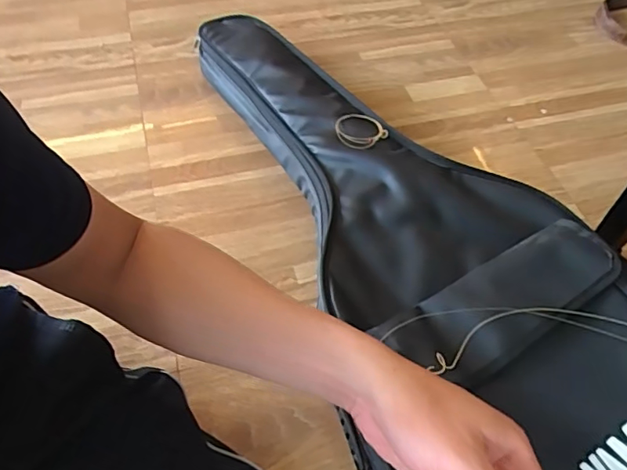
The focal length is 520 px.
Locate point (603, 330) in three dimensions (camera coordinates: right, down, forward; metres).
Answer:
(0.282, 0.094, 0.511)

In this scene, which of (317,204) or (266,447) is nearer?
(266,447)

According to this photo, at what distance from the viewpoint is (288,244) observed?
71.8 centimetres

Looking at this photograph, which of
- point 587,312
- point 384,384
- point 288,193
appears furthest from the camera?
point 288,193

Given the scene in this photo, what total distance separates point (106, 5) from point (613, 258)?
1017 millimetres

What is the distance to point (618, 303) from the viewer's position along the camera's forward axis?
52.2cm

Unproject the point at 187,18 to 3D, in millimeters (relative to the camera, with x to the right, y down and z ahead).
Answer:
(-250, -431, 1044)

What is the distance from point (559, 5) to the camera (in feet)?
3.702

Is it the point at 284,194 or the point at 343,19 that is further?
the point at 343,19

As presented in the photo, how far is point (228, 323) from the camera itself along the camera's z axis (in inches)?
14.24

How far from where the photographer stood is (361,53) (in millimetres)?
1010

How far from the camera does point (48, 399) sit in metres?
0.383

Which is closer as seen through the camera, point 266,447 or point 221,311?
point 221,311

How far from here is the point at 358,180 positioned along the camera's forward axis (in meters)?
0.639

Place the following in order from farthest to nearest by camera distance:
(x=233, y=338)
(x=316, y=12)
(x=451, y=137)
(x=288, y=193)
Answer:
(x=316, y=12) > (x=451, y=137) > (x=288, y=193) > (x=233, y=338)

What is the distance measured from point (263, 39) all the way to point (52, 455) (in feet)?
2.286

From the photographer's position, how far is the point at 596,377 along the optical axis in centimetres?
49.2

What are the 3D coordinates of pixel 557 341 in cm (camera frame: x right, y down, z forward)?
(23.6, 10.3, 50.8)

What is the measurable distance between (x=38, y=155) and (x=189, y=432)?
0.242 m

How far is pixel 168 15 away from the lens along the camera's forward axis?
104.7 cm

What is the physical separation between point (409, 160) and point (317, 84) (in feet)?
0.668

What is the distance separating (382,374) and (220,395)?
1.109ft

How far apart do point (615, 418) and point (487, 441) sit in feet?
0.888
